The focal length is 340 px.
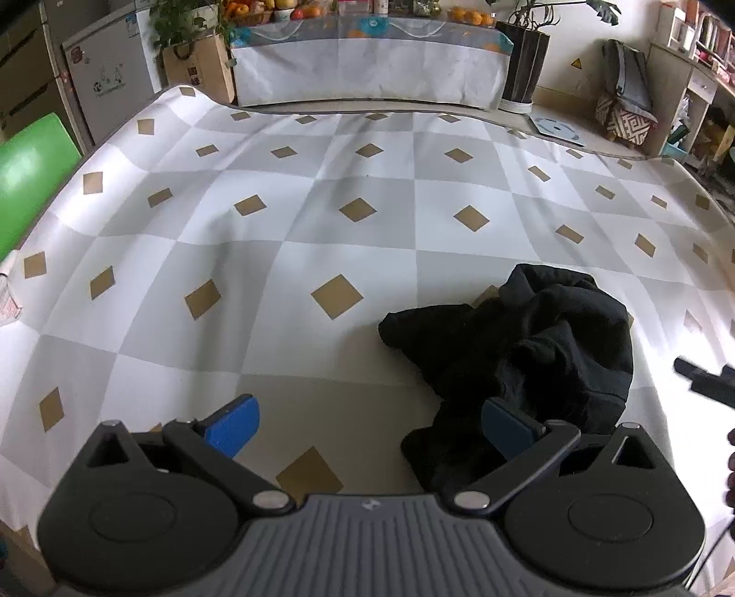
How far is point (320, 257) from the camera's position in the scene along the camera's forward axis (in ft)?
1.315

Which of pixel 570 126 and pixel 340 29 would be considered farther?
pixel 570 126

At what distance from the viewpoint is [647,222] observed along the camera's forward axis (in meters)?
0.503

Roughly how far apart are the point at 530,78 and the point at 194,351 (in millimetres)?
1737

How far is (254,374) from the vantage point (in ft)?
1.025

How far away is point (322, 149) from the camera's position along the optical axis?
615mm

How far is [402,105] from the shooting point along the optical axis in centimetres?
130.5

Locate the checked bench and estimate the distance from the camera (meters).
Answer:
(321, 220), 0.469 meters

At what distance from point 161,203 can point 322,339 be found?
389 mm

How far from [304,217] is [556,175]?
20.71 inches

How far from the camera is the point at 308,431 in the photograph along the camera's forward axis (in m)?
0.277

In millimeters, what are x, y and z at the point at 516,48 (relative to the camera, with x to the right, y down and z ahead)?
(654, -1207, 1063)

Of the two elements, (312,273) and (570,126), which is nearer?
(312,273)

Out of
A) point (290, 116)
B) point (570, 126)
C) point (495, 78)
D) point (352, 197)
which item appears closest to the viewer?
point (352, 197)

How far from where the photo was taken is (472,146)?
0.608 metres

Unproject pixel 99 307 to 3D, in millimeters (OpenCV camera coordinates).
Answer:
(-353, -15, 346)

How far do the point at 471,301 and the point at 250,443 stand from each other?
0.264 m

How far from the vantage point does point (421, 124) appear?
26.04 inches
